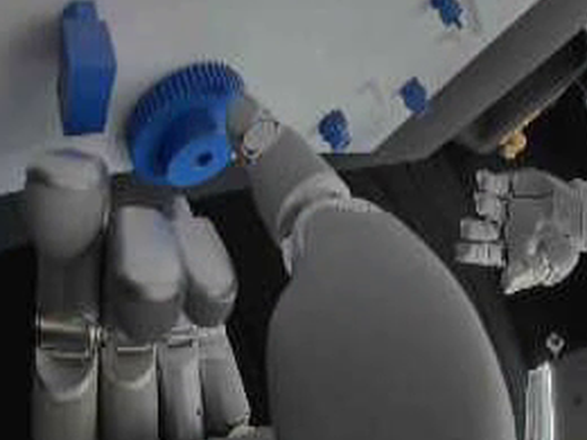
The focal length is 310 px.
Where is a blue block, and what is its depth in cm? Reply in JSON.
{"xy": [86, 55], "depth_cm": 6.2}
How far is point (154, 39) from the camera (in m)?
0.10
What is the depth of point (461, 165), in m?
2.18
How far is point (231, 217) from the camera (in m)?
0.76
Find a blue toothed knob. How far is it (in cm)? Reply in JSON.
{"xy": [177, 134], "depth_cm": 12.2}
